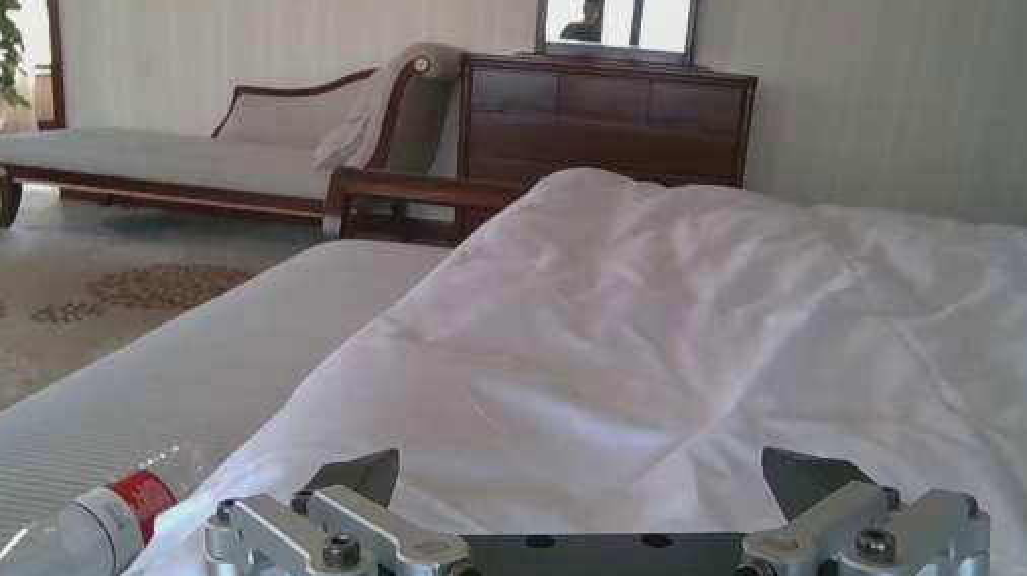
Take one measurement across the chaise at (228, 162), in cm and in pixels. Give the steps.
Physical size ≈ 190.5 cm
Edges: (0, 213), (446, 114)
Apparent size = √((446 - 0)² + (213 - 114)²) = 457 px
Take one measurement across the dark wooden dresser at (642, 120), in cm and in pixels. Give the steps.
Physical size ≈ 113.2 cm
Edges: (461, 119), (750, 121)
Apparent size = √((750 - 461)² + (121 - 119)²) = 289 px
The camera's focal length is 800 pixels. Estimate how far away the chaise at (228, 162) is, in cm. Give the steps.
Depth = focal length × physical size / apparent size = 800 × 190.5 / 457 = 333.5 cm
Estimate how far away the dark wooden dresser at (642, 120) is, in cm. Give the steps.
Depth = focal length × physical size / apparent size = 800 × 113.2 / 289 = 313.4 cm
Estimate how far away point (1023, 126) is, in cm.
339.0
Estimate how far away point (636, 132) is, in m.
3.14
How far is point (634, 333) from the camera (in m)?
0.71
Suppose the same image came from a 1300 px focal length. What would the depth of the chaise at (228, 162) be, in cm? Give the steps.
Depth = focal length × physical size / apparent size = 1300 × 190.5 / 457 = 541.9 cm
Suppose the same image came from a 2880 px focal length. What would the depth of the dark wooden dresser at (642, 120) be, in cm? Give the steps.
Depth = focal length × physical size / apparent size = 2880 × 113.2 / 289 = 1128.1 cm
